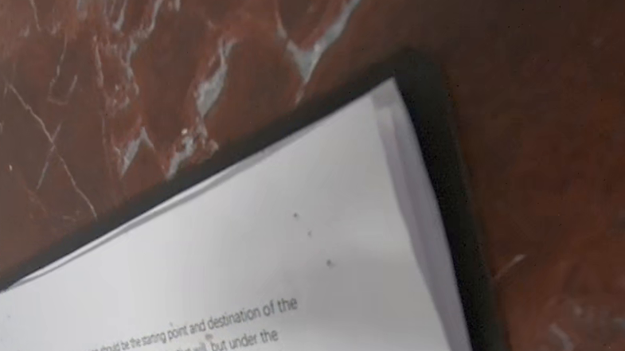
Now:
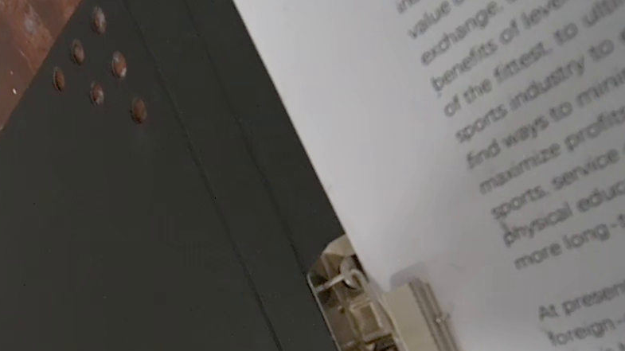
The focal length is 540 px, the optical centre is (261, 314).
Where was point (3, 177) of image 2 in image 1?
out of view
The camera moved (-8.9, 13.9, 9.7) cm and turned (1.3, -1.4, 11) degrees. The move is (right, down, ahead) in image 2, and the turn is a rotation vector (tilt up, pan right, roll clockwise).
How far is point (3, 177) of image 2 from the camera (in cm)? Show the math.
Same point in image 1: out of view, so can't triangulate
Estimated depth ≈ 23.4 cm
